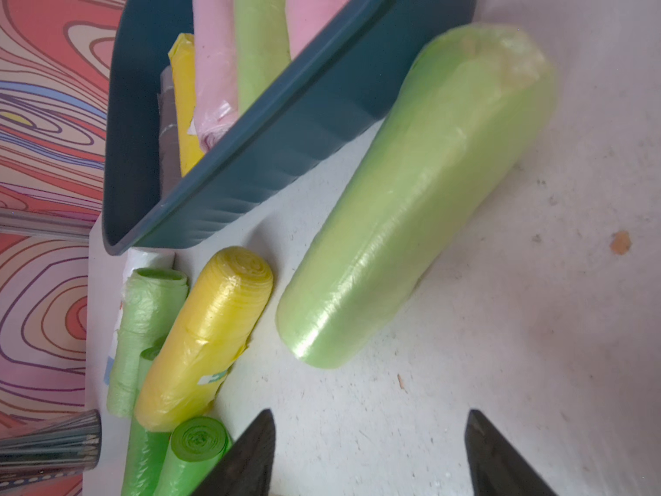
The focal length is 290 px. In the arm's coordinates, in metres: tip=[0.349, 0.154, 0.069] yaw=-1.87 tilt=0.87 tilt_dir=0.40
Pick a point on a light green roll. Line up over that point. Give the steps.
Light green roll: at (477, 100)
Spot straight below the gripper: (442, 389)
Gap right in the picture ≈ 0.036 m
Gap up in the picture ≈ 0.102 m
Picture right, in the arm's axes = (cos(yaw), sin(yaw)) = (cos(-1.87), sin(-1.87)) = (-0.295, -0.956)
Picture up, in the arm's axes = (-sin(yaw), cos(yaw)) = (0.956, -0.295)
Move = gap right × picture right + gap up × picture up = 0.036 × (-0.295, -0.956) + 0.102 × (0.956, -0.295) = (0.087, -0.065) m
Target = tip + move = (0.349, 0.154) + (0.087, -0.065) = (0.436, 0.089) m
Length of the move = √(0.087² + (-0.065)²) = 0.109 m
Lined up already (within 0.02 m)? 0.109 ≥ 0.02, so no
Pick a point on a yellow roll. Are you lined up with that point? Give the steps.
Yellow roll: at (225, 304)
Spot straight below the gripper: (442, 389)
Gap right in the picture ≈ -0.141 m
Gap up in the picture ≈ 0.038 m
Picture right, in the arm's axes = (cos(yaw), sin(yaw)) = (cos(-1.87), sin(-1.87)) = (-0.295, -0.956)
Picture up, in the arm's axes = (-sin(yaw), cos(yaw)) = (0.956, -0.295)
Move = gap right × picture right + gap up × picture up = -0.141 × (-0.295, -0.956) + 0.038 × (0.956, -0.295) = (0.078, 0.124) m
Target = tip + move = (0.349, 0.154) + (0.078, 0.124) = (0.427, 0.278) m
Length of the move = √(0.078² + 0.124²) = 0.146 m
Lined up (within 0.02 m)? 0.146 ≥ 0.02, so no
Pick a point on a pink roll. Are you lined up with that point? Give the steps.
Pink roll: at (303, 27)
Spot straight below the gripper: (442, 389)
Gap right in the picture ≈ -0.051 m
Gap up in the picture ≈ 0.177 m
Picture right, in the arm's axes = (cos(yaw), sin(yaw)) = (cos(-1.87), sin(-1.87)) = (-0.295, -0.956)
Picture up, in the arm's axes = (-sin(yaw), cos(yaw)) = (0.956, -0.295)
Move = gap right × picture right + gap up × picture up = -0.051 × (-0.295, -0.956) + 0.177 × (0.956, -0.295) = (0.184, -0.003) m
Target = tip + move = (0.349, 0.154) + (0.184, -0.003) = (0.533, 0.151) m
Length of the move = √(0.184² + (-0.003)²) = 0.184 m
Lined up (within 0.02 m)? 0.184 ≥ 0.02, so no
